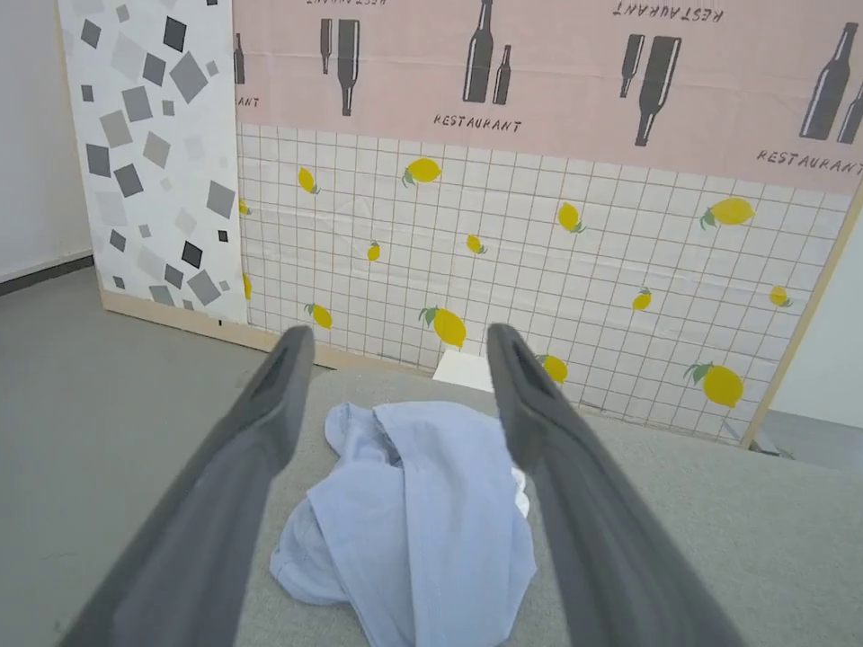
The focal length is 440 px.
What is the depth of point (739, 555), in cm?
34.4
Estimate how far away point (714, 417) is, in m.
0.94
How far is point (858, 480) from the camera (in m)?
0.44
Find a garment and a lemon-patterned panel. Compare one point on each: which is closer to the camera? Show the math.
Garment: at (420, 522), depth: about 29.3 cm
Lemon-patterned panel: at (529, 242), depth: about 94.3 cm
Comparison: 29.3 < 94.3
Closer: garment
